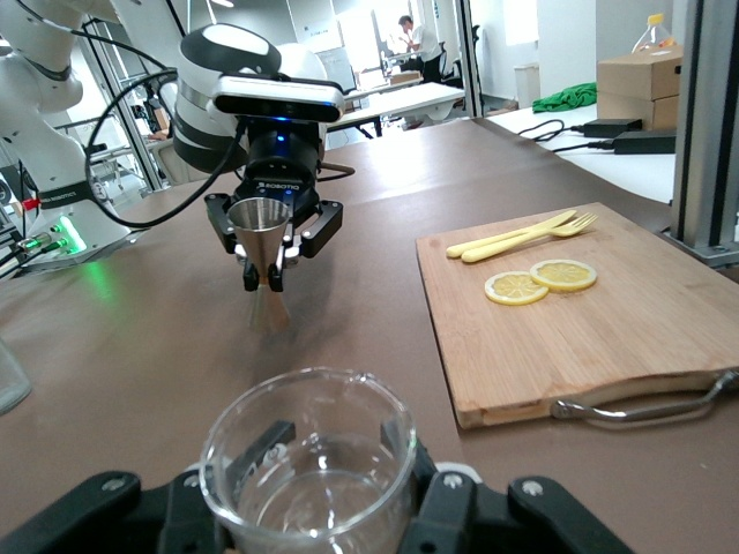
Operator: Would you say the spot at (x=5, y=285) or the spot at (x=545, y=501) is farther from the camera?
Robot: I'd go with the spot at (x=5, y=285).
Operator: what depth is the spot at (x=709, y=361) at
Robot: Maybe 28.2 cm.
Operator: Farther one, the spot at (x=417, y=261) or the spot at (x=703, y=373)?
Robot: The spot at (x=417, y=261), it's more distant.
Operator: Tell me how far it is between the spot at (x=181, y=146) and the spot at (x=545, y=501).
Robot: It's about 49.1 cm.
